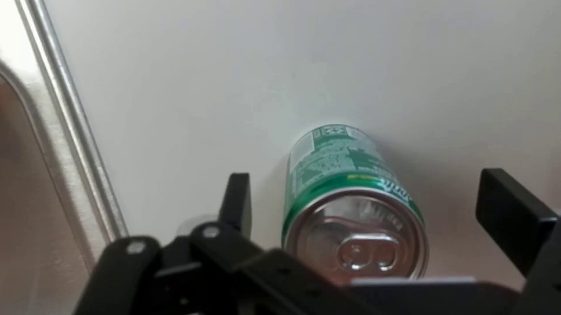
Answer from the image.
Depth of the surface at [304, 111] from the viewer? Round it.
25 cm.

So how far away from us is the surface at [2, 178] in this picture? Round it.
26 cm.

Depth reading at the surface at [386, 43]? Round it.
23 cm.

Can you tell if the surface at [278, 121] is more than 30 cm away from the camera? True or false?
False.

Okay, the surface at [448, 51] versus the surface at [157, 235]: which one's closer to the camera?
The surface at [448, 51].

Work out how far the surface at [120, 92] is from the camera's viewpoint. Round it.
25 cm.

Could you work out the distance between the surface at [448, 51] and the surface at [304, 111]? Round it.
9 cm.

